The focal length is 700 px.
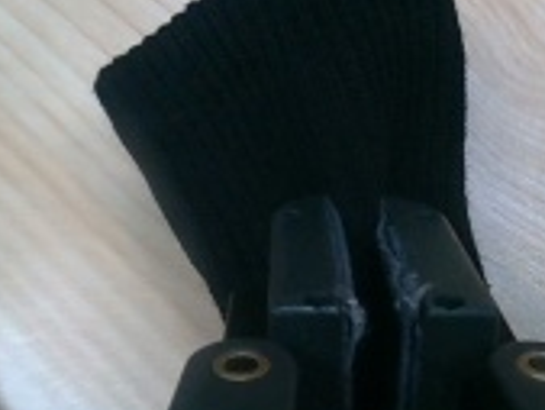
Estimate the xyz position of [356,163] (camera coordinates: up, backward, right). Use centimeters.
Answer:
(0.6, -10.7, 1.3)

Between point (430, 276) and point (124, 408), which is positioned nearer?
point (430, 276)

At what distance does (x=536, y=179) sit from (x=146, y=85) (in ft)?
0.281

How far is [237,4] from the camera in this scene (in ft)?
0.361

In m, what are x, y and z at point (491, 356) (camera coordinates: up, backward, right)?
(-0.016, -0.073, 0.023)

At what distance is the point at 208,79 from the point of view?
0.108m

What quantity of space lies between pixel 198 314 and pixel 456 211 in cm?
5.8

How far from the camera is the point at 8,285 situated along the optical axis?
0.150m

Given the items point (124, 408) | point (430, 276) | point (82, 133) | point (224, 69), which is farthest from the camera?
point (82, 133)

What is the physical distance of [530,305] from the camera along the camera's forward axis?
138 mm

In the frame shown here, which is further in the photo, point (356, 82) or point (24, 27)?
point (24, 27)

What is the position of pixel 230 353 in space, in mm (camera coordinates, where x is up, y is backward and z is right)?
(-16, -74, -4)

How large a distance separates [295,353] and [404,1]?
0.224ft

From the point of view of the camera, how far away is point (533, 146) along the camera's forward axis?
15.0 cm

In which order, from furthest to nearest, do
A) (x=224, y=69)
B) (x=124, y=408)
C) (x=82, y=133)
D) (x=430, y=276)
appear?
(x=82, y=133) → (x=124, y=408) → (x=224, y=69) → (x=430, y=276)

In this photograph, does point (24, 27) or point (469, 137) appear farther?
point (24, 27)

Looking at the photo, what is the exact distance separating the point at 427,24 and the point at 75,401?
0.098m

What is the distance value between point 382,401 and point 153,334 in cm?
6.9

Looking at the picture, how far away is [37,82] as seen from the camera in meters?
0.169

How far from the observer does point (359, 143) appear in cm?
10.8

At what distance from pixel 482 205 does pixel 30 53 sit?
0.368 ft

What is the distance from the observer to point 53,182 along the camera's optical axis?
0.518 ft

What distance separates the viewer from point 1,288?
0.149 metres
